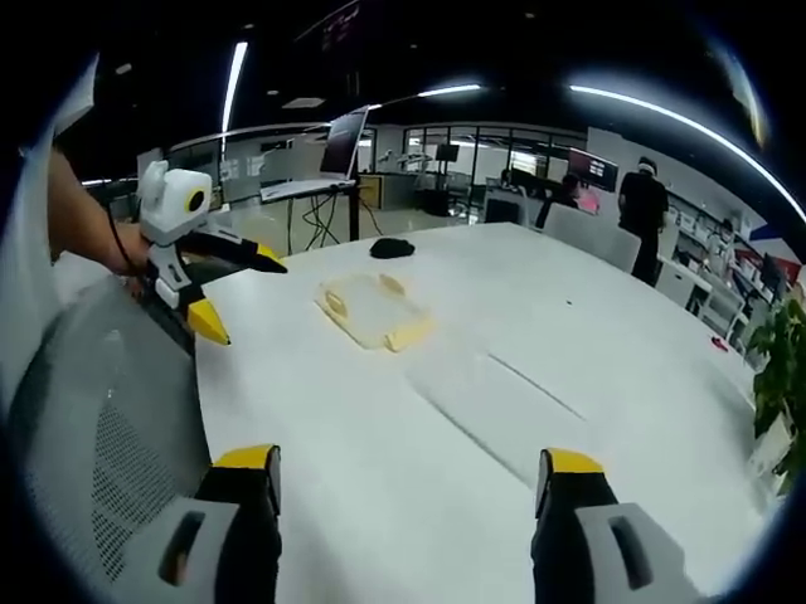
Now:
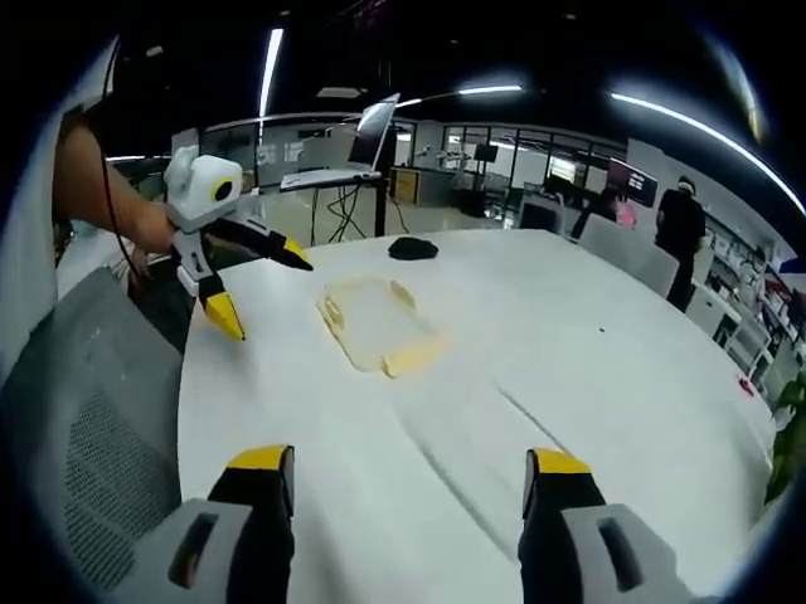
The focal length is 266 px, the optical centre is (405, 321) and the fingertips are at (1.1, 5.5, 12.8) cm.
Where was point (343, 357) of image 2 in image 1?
[348, 340]
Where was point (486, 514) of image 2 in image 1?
[501, 453]
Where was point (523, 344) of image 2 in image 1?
[505, 318]
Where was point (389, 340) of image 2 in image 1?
[388, 322]
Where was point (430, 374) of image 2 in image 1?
[428, 346]
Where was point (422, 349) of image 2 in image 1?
[417, 328]
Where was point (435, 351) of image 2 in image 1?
[429, 329]
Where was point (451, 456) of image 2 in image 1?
[462, 410]
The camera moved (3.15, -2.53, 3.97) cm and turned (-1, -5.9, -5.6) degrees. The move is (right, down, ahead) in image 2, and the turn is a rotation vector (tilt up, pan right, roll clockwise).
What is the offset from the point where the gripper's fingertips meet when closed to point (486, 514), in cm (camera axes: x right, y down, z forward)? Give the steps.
In image 1: (501, 453)
Lens distortion: too large to triangulate
Depth by eye ≈ 15.3 cm
Right of the camera ≈ 6.1 cm
Down from the camera ≈ 14.4 cm
Offset = (right, down, depth) − fingertips = (6.1, 14.4, 15.3) − (1.1, 5.5, 12.8) = (5.0, 8.9, 2.5) cm
If I closed now, would that point be between the fingertips? no
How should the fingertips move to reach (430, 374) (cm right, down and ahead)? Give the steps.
In image 1: (428, 346)
Lens distortion: small
Without the rotation = (428, 346) rotated by (1, 5.9, 5.6) degrees = (453, 345)
Shift in y = 345 − 374 = -29 px
Pixels from centre = 345 − 321 = 24 px
Depth = (focal length × move down − pixels from centre × move ahead) ÷ shift = (266 × (-2.53) − 24 × 3.97) ÷ (-29) = (-672.98 − 95.28) ÷ (-29) = -768.26 ÷ (-29) = 26.5 cm
Right of the camera = (x − centre x) × depth ÷ focal length = (430 − 405) × 26.5 ÷ 266 = 2.5 cm
Down from the camera = (y − centre y) × depth ÷ focal length = (374 − 321) × 26.5 ÷ 266 = 5.3 cm
Offset = (right, down, depth) − fingertips = (2.5, 5.3, 26.5) − (1.1, 5.5, 12.8) = (1.4, -0.2, 13.7) cm
If I closed now, would that point be between the fingertips? no
